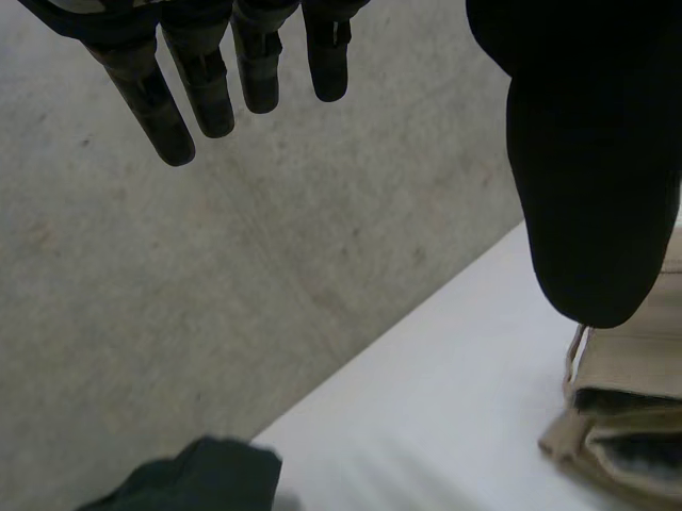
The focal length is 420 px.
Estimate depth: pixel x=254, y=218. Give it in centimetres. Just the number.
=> 64.9
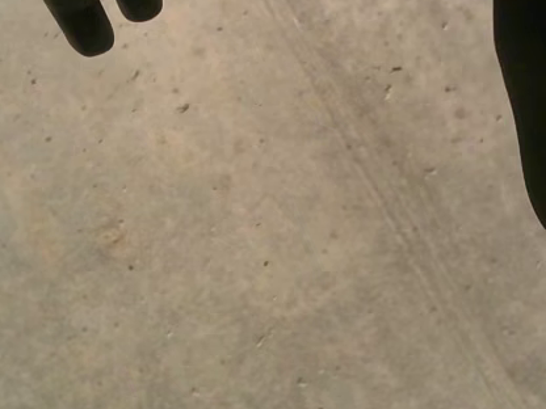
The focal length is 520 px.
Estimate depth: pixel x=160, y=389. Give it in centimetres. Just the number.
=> 46.6
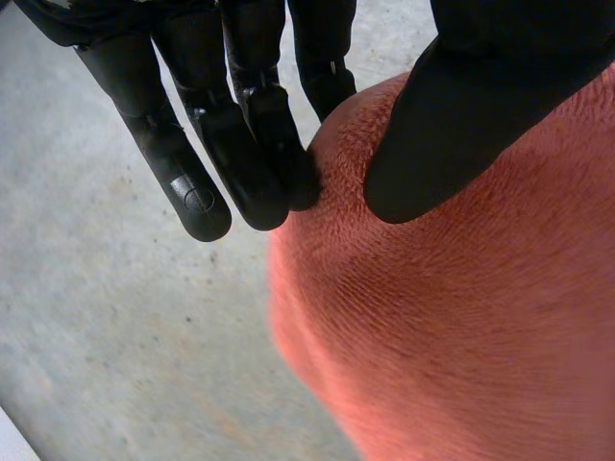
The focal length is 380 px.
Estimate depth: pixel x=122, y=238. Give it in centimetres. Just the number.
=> 67.6
